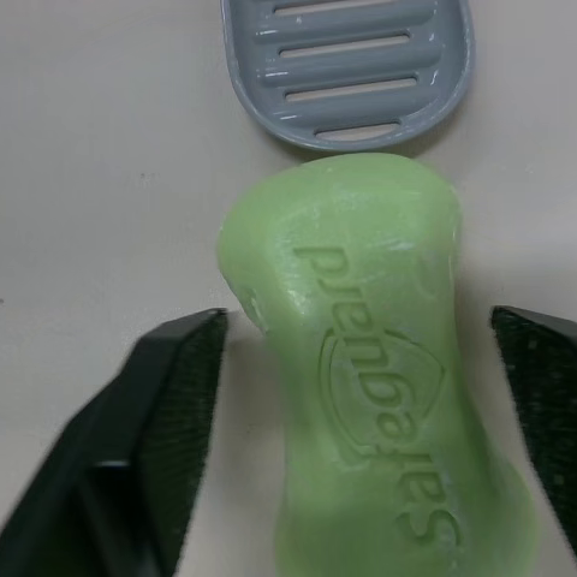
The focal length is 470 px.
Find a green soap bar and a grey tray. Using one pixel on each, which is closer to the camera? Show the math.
Green soap bar: at (335, 251), depth ≈ 8.3 cm
Grey tray: at (405, 51), depth ≈ 11.6 cm
Comparison: 8.3 < 11.6
Closer: green soap bar
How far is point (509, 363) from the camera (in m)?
0.10
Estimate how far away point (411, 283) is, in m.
0.08
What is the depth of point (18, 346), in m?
0.11
